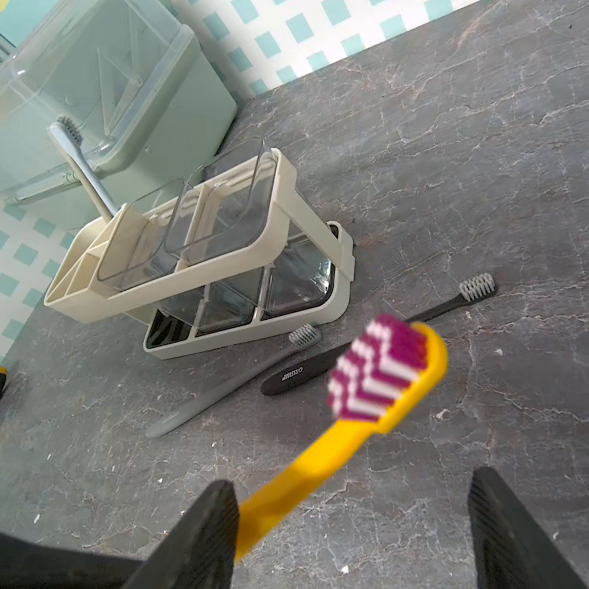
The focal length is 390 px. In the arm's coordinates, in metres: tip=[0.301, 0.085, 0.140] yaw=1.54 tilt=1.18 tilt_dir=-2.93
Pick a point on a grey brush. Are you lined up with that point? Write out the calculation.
Grey brush: pixel (231, 382)
Where the gripper would land if lowered vertically: (483, 559)
Gap right in the picture ≈ -0.183 m
Gap up in the picture ≈ 0.121 m
Picture right, in the arm's axes = (cos(yaw), sin(yaw)) = (cos(1.54), sin(1.54)) = (0.031, 1.000)
Picture up, in the arm's axes = (-sin(yaw), cos(yaw)) = (-1.000, 0.031)
Move = gap right * picture right + gap up * picture up = -0.183 * (0.031, 1.000) + 0.121 * (-1.000, 0.031) = (-0.127, -0.179) m
Goal = tip + move = (0.301, 0.085) + (-0.127, -0.179) = (0.174, -0.094) m
Distance to move = sqrt((-0.127)^2 + (-0.179)^2) = 0.219 m
Lined up (within 0.02 m)? 0.219 >= 0.02, so no
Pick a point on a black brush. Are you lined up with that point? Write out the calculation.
Black brush: pixel (297, 376)
Where the gripper would land if lowered vertically: (483, 559)
Gap right in the picture ≈ -0.112 m
Gap up in the picture ≈ 0.109 m
Picture right, in the arm's axes = (cos(yaw), sin(yaw)) = (cos(1.54), sin(1.54)) = (0.031, 1.000)
Picture up, in the arm's axes = (-sin(yaw), cos(yaw)) = (-1.000, 0.031)
Move = gap right * picture right + gap up * picture up = -0.112 * (0.031, 1.000) + 0.109 * (-1.000, 0.031) = (-0.112, -0.109) m
Goal = tip + move = (0.301, 0.085) + (-0.112, -0.109) = (0.189, -0.024) m
Distance to move = sqrt((-0.112)^2 + (-0.109)^2) = 0.156 m
Lined up (within 0.02 m)? 0.156 >= 0.02, so no
